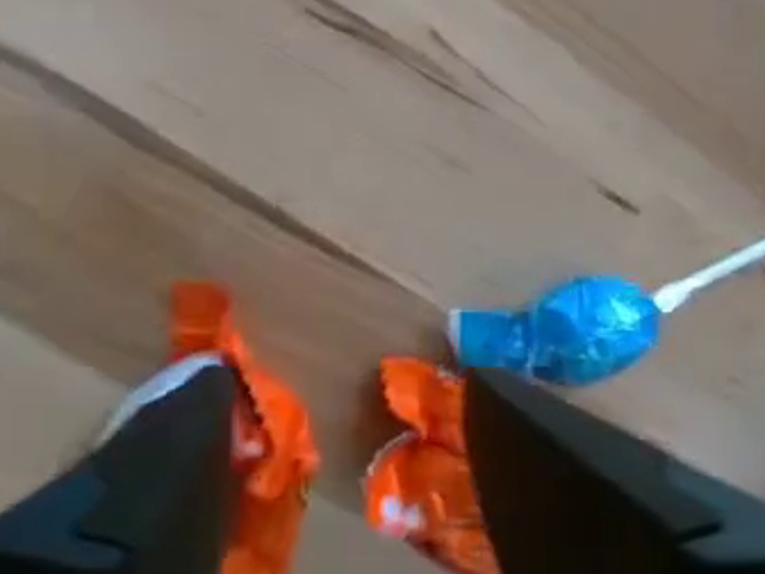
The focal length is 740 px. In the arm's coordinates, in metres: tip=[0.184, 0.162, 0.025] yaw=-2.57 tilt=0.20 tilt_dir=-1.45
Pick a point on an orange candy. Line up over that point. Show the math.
Orange candy: at (258, 454)
Where the gripper would land: (327, 327)
Error right in the picture ≈ -0.014 m
Error up in the picture ≈ -0.013 m
Picture right, in the arm's axes = (cos(yaw), sin(yaw)) = (cos(-2.57), sin(-2.57)) = (-0.841, -0.541)
Picture up, in the arm's axes = (-sin(yaw), cos(yaw)) = (0.541, -0.841)
Move = error right × picture right + error up × picture up = -0.014 × (-0.841, -0.541) + (-0.013) × (0.541, -0.841) = (0.005, 0.019) m
New position = tip + move = (0.184, 0.162) + (0.005, 0.019) = (0.189, 0.181) m
Distance to move = √(0.005² + 0.019²) = 0.01965 m
Lined up before moving (within 0.02 m)? 0.01965 < 0.02, so yes
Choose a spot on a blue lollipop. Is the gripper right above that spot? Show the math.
Blue lollipop: at (565, 331)
Where the gripper would land: (327, 327)
Error right in the picture ≈ 0.043 m
Error up in the picture ≈ 0.002 m
Picture right, in the arm's axes = (cos(yaw), sin(yaw)) = (cos(-2.57), sin(-2.57)) = (-0.841, -0.541)
Picture up, in the arm's axes = (-sin(yaw), cos(yaw)) = (0.541, -0.841)
Move = error right × picture right + error up × picture up = 0.043 × (-0.841, -0.541) + 0.002 × (0.541, -0.841) = (-0.035, -0.025) m
New position = tip + move = (0.184, 0.162) + (-0.035, -0.025) = (0.149, 0.137) m
Distance to move = √((-0.035)² + (-0.025)²) = 0.043 m
Lined up (within 0.02 m)? 0.043 ≥ 0.02, so no
